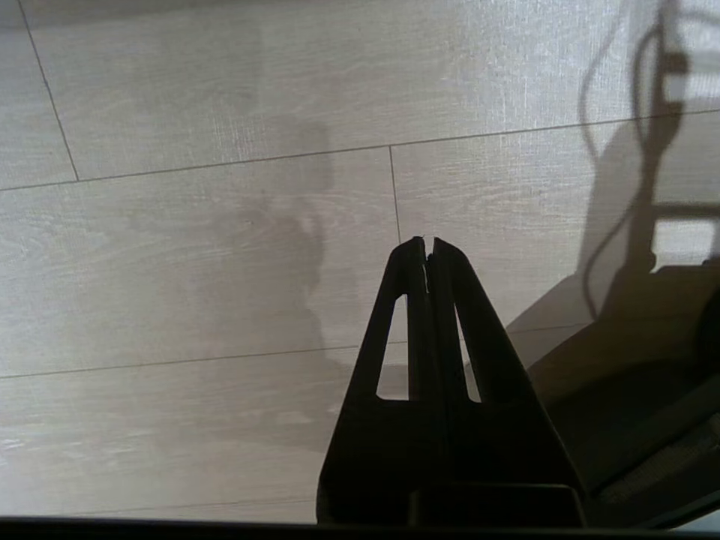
Between the surface at 598,280 and the surface at 249,427, how far is it (millimetres)?
Answer:
400 mm
Say the depth of the surface at 598,280. Measure in millimetres.
Answer:
461 mm
How far is the surface at 253,150 located from the surface at 609,369 (millimetres)?
Answer:
415 mm
Judging from the image, how far is the surface at 472,235 from the surface at 679,330 (millimetres)?
Answer:
236 mm
Next: the surface at 472,235 or the surface at 249,427, which is closer to the camera?
Answer:
the surface at 472,235
